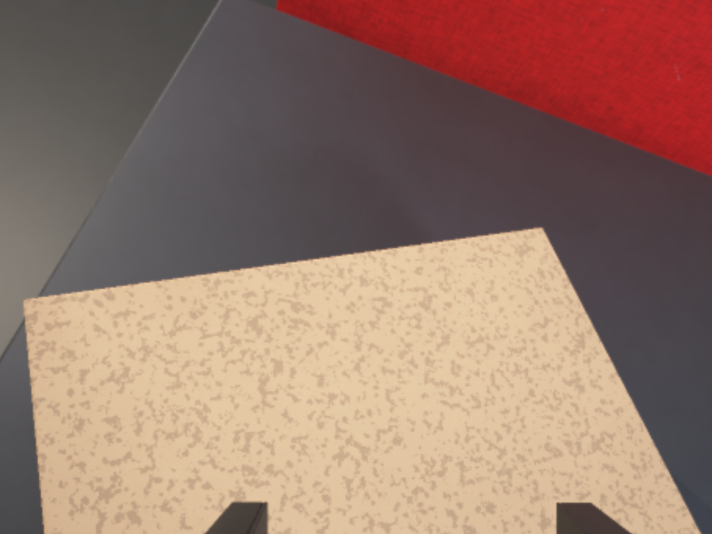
the point at x=19, y=239 z distance from camera - 116.6 centimetres.
range the point at x=450, y=311 to the box seen at x=348, y=423 - 6.3 centimetres.
depth separation the box seen at x=348, y=423 to the point at x=590, y=123 - 49.2 centimetres.
the point at x=565, y=319 → the point at x=263, y=140 length - 19.5 centimetres.
the point at x=565, y=319 depth from viewpoint - 25.0 centimetres.
